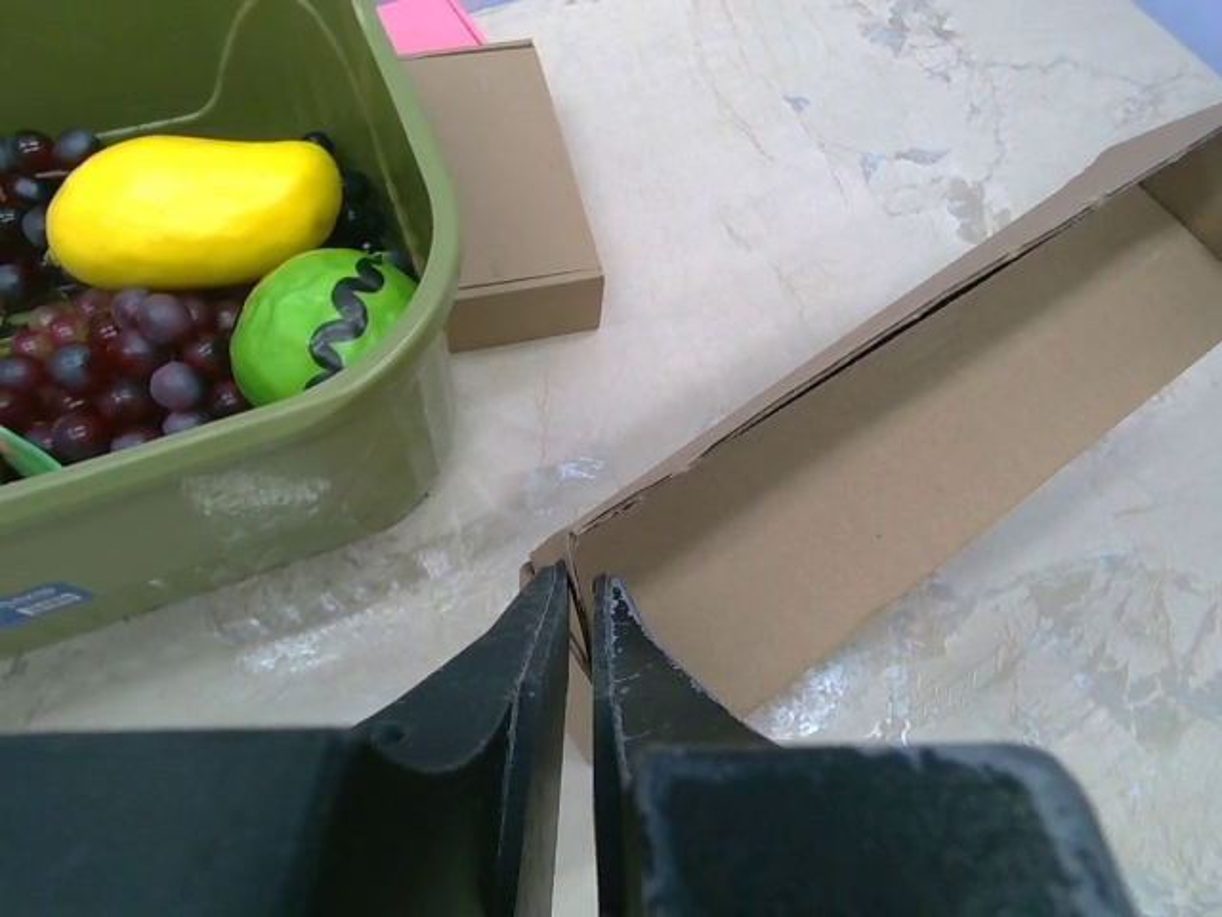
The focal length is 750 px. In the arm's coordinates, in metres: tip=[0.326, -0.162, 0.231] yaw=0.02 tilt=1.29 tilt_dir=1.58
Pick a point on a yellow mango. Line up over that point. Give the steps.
Yellow mango: pixel (159, 211)
Going straight down, the gripper lands at: (571, 723)
Error right in the image ≈ -0.176 m
Error up in the image ≈ 0.185 m
Image right, in the arm's axes = (cos(yaw), sin(yaw)) = (cos(0.02), sin(0.02)) = (1.000, 0.020)
Image up, in the arm's axes = (-sin(yaw), cos(yaw)) = (-0.020, 1.000)
Move = error right × image right + error up × image up = -0.176 × (1.000, 0.020) + 0.185 × (-0.020, 1.000) = (-0.180, 0.181) m
Goal = tip + move = (0.326, -0.162) + (-0.180, 0.181) = (0.146, 0.019) m
Distance to move = √((-0.180)² + 0.181²) = 0.255 m
Lined up before moving (within 0.02 m)? 0.255 ≥ 0.02, so no
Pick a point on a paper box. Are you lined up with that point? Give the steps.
Paper box: pixel (816, 505)
Going straight down, the gripper lands at: (571, 723)
Error right in the image ≈ 0.066 m
Error up in the image ≈ 0.038 m
Image right, in the arm's axes = (cos(yaw), sin(yaw)) = (cos(0.02), sin(0.02)) = (1.000, 0.020)
Image up, in the arm's axes = (-sin(yaw), cos(yaw)) = (-0.020, 1.000)
Move = error right × image right + error up × image up = 0.066 × (1.000, 0.020) + 0.038 × (-0.020, 1.000) = (0.065, 0.039) m
Goal = tip + move = (0.326, -0.162) + (0.065, 0.039) = (0.391, -0.123) m
Distance to move = √(0.065² + 0.039²) = 0.076 m
Lined up (within 0.02 m)? 0.076 ≥ 0.02, so no
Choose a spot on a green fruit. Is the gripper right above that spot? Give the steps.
Green fruit: pixel (329, 304)
Going straight down, the gripper lands at: (571, 723)
Error right in the image ≈ -0.092 m
Error up in the image ≈ 0.127 m
Image right, in the arm's axes = (cos(yaw), sin(yaw)) = (cos(0.02), sin(0.02)) = (1.000, 0.020)
Image up, in the arm's axes = (-sin(yaw), cos(yaw)) = (-0.020, 1.000)
Move = error right × image right + error up × image up = -0.092 × (1.000, 0.020) + 0.127 × (-0.020, 1.000) = (-0.095, 0.125) m
Goal = tip + move = (0.326, -0.162) + (-0.095, 0.125) = (0.231, -0.037) m
Distance to move = √((-0.095)² + 0.125²) = 0.157 m
Lined up (within 0.02 m)? 0.157 ≥ 0.02, so no
